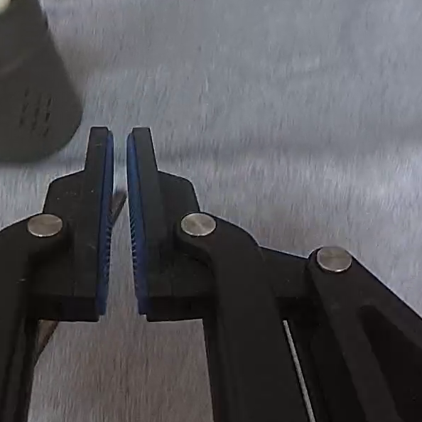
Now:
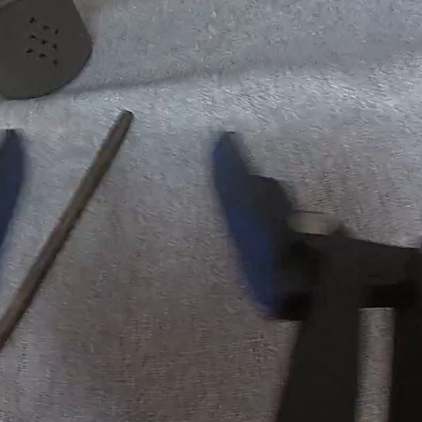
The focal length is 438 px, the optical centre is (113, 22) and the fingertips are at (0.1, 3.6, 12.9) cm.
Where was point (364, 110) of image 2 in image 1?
[355, 197]
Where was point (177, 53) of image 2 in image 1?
[171, 128]
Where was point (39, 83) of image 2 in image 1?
[29, 151]
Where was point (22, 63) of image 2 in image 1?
[14, 133]
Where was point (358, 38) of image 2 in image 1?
[351, 121]
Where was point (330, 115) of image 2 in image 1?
[322, 202]
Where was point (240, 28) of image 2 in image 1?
[234, 104]
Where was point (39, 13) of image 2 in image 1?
[34, 85]
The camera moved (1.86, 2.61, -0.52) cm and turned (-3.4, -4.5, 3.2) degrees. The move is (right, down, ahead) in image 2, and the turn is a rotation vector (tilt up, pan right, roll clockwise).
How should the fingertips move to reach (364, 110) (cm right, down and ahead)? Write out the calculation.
Match in image 1: (355, 197)
Lens distortion: too large to triangulate
Depth by eye ≈ 17.3 cm
Right of the camera ≈ 11.4 cm
Down from the camera ≈ 4.0 cm
From the fingertips = (right, down, depth) - fingertips = (11.4, 4.0, 17.3) - (0.1, 3.6, 12.9) = (11.3, 0.4, 4.4) cm
Between the fingers? no
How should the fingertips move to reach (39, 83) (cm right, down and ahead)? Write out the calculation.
Match in image 1: (29, 151)
Lens distortion: too large to triangulate
Depth by eye ≈ 25.7 cm
Right of the camera = (x - centre x) × depth / focal length = (39 - 113) × 25.7 / 438 = -4.3 cm
Down from the camera = (y - centre y) × depth / focal length = (83 - 22) × 25.7 / 438 = 3.6 cm
From the fingertips = (right, down, depth) - fingertips = (-4.3, 3.6, 25.7) - (0.1, 3.6, 12.9) = (-4.4, 0.0, 12.8) cm
Between the fingers? no
